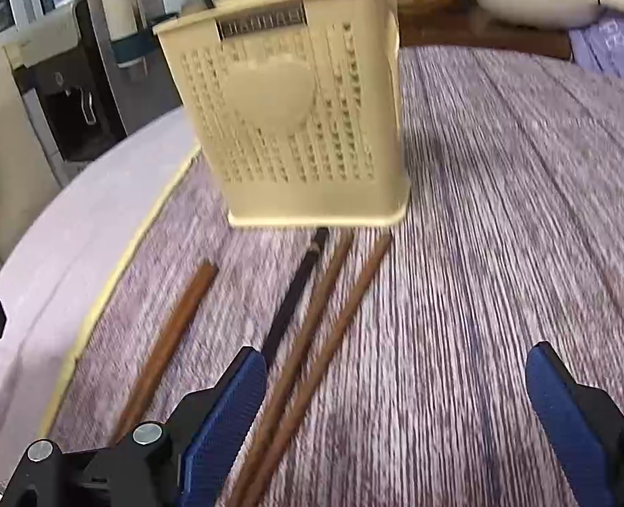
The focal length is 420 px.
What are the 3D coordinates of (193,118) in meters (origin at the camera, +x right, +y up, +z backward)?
(-0.080, 0.085, -0.254)

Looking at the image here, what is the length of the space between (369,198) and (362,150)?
0.114ft

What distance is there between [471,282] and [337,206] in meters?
0.101

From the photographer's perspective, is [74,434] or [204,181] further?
[204,181]

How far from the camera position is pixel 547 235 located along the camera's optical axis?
8.96 inches

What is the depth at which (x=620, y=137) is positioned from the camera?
0.290 meters

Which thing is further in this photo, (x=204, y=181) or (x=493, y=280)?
(x=204, y=181)

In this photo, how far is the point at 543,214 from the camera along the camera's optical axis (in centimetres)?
24.2

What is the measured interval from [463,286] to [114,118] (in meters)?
0.945

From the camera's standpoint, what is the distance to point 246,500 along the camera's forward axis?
154 millimetres

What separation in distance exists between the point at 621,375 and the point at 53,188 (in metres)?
1.322

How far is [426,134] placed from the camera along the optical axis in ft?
1.170

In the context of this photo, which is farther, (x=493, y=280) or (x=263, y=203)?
(x=263, y=203)

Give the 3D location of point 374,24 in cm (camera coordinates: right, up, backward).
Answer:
(2.7, 11.3, -18.3)

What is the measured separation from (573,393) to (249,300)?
197 millimetres

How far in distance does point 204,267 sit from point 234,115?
100 millimetres

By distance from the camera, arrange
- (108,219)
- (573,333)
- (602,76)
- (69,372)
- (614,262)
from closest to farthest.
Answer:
1. (573,333)
2. (614,262)
3. (69,372)
4. (108,219)
5. (602,76)

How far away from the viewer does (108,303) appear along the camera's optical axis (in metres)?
0.280

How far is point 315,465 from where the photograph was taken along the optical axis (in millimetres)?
163

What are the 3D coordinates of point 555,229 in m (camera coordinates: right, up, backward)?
(0.151, 0.015, -0.229)

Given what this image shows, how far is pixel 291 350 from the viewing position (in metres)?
0.213

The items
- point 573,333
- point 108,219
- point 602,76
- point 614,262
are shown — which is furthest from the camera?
point 602,76

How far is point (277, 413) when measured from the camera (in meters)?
0.185
